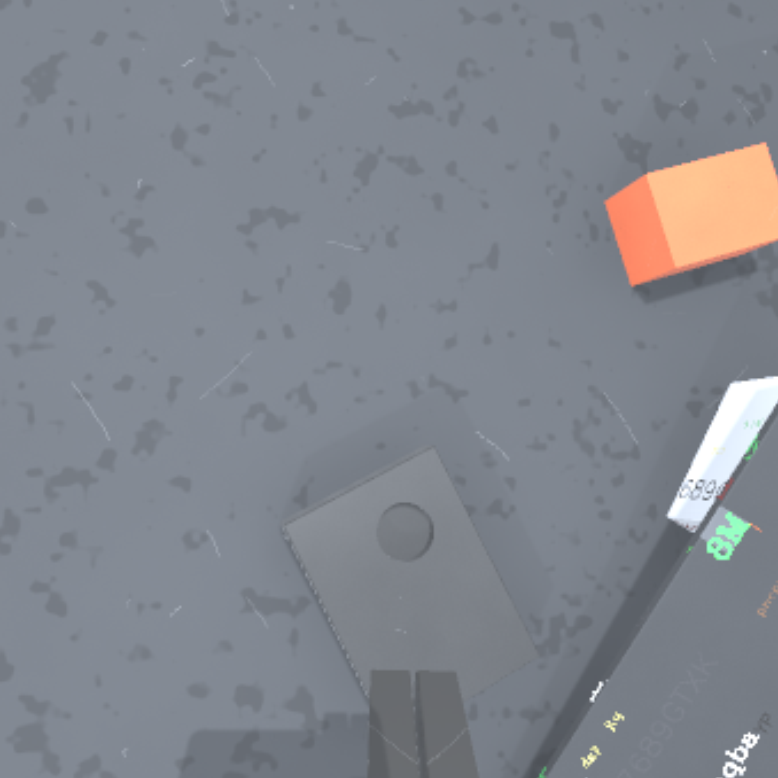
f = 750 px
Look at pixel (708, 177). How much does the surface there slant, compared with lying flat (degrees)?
0
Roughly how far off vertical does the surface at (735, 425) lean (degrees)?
0
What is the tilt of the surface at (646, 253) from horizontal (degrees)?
90
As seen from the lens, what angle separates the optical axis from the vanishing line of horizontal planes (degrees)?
76
